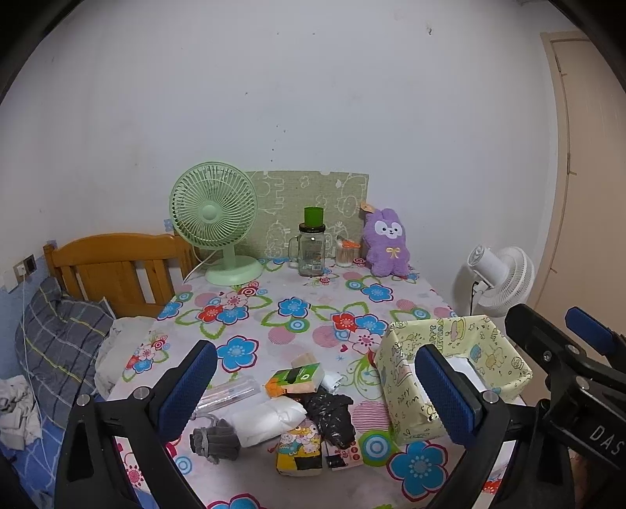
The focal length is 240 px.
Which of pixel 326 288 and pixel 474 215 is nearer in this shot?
pixel 326 288

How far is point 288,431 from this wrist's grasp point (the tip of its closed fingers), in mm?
198

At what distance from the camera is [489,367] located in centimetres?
29.9

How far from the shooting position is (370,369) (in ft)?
1.24

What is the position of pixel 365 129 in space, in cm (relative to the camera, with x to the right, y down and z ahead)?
(15.3, -44.6, 64.0)

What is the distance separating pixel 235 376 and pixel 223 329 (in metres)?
0.13

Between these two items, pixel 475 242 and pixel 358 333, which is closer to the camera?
pixel 358 333

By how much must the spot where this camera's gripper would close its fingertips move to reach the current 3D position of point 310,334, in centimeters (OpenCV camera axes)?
(-1.0, 8.4, 32.7)

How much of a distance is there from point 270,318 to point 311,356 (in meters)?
0.16

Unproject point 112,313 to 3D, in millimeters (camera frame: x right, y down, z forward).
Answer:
(-853, 168, 731)

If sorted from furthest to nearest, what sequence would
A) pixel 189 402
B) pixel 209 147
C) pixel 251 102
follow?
pixel 209 147, pixel 251 102, pixel 189 402

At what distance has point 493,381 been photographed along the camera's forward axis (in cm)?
28.1

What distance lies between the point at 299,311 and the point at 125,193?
2.458 ft

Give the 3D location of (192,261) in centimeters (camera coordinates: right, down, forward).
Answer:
(-41.3, -4.0, 73.6)

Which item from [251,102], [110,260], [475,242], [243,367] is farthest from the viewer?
[475,242]

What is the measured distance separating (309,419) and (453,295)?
0.92 m

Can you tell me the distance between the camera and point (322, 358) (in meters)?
0.40

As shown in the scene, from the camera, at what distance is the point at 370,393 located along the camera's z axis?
330mm

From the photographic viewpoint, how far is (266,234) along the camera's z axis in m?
0.76

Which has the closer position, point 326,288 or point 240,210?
point 240,210

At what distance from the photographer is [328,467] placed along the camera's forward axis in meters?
0.22

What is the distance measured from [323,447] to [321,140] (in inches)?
29.12

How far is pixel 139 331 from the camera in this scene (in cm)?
53.0

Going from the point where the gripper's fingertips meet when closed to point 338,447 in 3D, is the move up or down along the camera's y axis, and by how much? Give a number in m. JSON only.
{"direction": "down", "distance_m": 0.170}

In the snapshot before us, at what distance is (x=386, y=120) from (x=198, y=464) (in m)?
0.92

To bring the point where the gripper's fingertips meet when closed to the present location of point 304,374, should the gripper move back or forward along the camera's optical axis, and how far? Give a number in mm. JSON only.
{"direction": "forward", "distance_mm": 169}

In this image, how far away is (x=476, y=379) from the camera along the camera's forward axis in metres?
0.32
